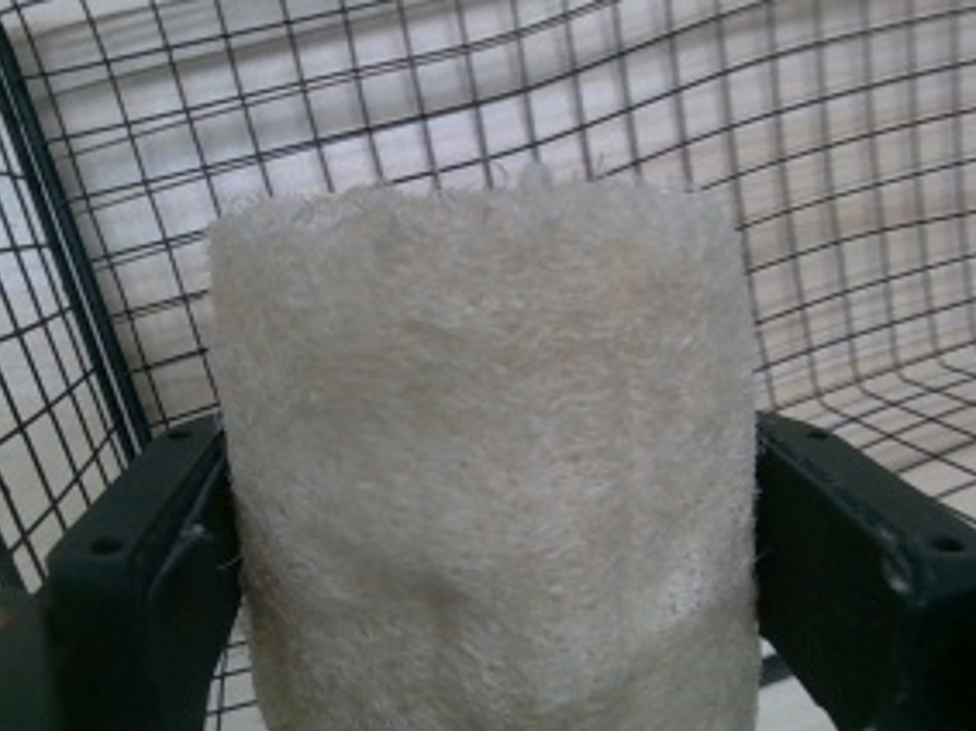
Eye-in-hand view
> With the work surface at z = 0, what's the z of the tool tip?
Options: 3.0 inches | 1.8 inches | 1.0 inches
3.0 inches
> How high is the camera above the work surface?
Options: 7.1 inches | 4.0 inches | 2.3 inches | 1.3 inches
7.1 inches
